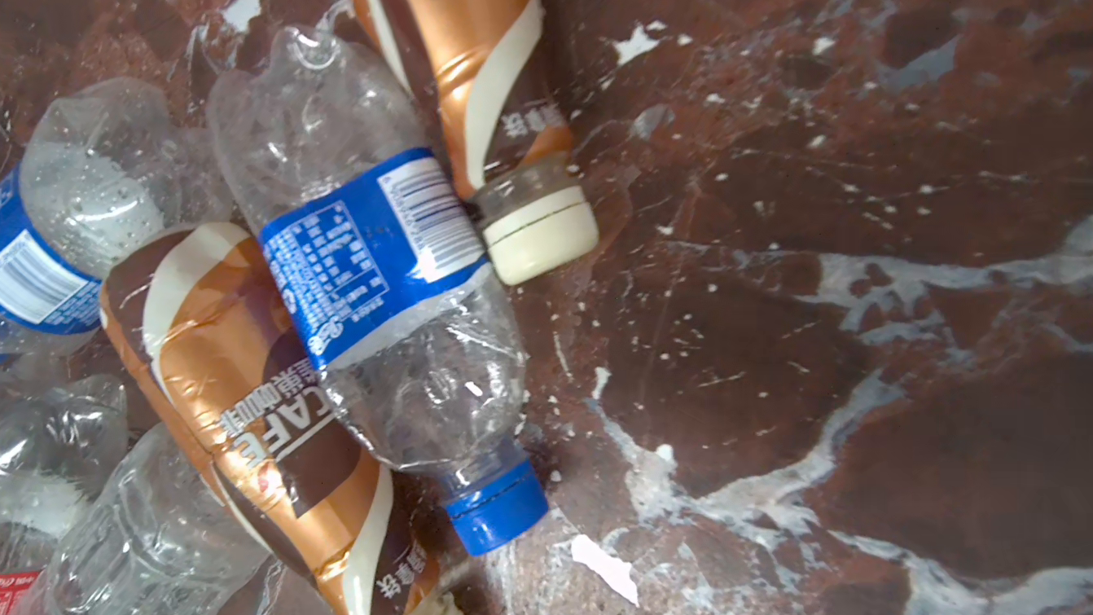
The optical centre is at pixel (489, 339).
Provide the 3D position vector of the blue-labelled bottle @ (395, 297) in the camera's frame, axes x forward, y right, z down, in meters.
=> (0.167, -0.024, -0.016)
pos of the dark blue label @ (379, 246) relative to cam, x forward, y right, z down, in meters
=> (0.159, -0.028, -0.029)
